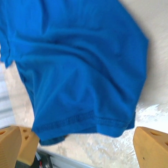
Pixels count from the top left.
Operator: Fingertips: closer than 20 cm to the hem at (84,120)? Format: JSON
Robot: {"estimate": true}
